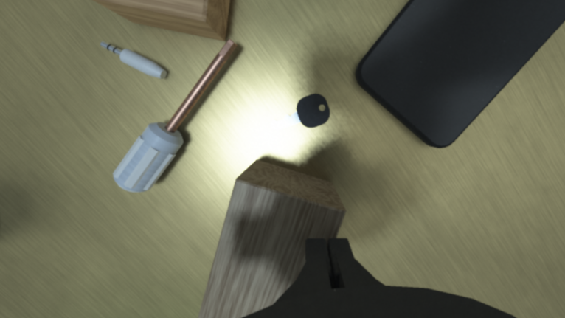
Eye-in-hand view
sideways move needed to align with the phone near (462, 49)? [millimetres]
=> Right: 80 millimetres.
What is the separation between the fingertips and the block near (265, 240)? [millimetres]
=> 28 millimetres.
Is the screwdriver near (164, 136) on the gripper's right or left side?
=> Left.
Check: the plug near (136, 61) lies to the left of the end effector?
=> Yes.
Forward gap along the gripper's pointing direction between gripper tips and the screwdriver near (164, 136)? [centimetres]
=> 3.5 centimetres.
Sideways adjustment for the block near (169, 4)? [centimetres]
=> Left: 7.1 centimetres.
